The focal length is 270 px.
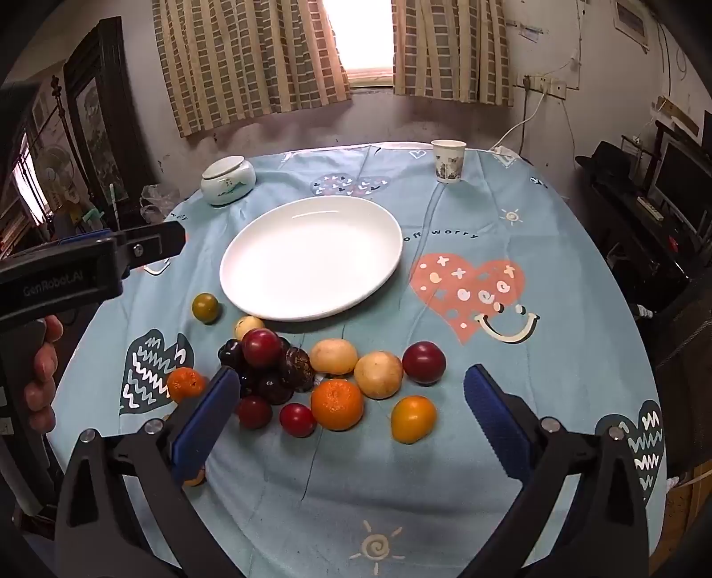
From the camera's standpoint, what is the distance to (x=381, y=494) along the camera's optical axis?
181 millimetres

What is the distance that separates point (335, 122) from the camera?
3.456 feet

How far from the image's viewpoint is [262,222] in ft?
1.408

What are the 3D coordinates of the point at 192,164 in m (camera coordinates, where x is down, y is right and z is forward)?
(-0.721, -0.921, 1.249)

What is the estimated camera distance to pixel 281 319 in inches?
11.04

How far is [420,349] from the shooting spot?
0.240m

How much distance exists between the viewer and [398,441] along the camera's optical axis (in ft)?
0.698

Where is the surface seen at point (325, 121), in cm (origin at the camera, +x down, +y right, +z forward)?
(-75.2, -12.2, 105.1)

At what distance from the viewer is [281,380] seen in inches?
9.66

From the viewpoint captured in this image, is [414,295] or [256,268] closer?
[414,295]

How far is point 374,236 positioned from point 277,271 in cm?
14.8

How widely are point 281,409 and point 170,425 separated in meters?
0.197

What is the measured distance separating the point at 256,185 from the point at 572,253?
2.209 feet

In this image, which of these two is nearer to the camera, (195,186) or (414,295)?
(414,295)

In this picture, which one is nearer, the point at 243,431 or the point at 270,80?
the point at 243,431

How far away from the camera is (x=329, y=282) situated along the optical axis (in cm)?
34.9

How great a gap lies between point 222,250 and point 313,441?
14.02 inches

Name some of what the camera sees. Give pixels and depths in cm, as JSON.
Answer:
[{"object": "small red fruit", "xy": [297, 419], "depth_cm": 21.4}, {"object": "yellow-orange fruit", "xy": [413, 418], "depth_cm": 19.9}]
